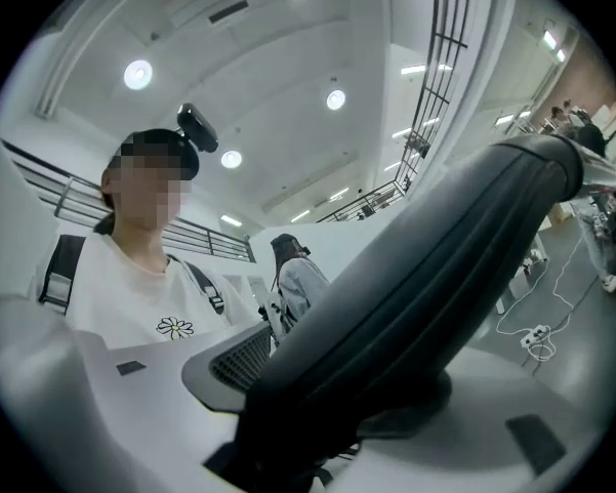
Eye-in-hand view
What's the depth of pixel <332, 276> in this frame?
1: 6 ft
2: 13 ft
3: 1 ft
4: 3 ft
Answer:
2: 13 ft
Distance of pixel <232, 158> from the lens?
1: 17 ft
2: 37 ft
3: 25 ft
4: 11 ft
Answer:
4: 11 ft
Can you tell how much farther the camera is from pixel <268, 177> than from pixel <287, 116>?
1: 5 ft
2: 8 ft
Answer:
1: 5 ft
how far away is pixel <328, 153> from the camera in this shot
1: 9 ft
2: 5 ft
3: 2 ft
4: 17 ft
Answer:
4: 17 ft
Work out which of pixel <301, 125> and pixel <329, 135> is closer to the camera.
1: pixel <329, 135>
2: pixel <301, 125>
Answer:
2: pixel <301, 125>
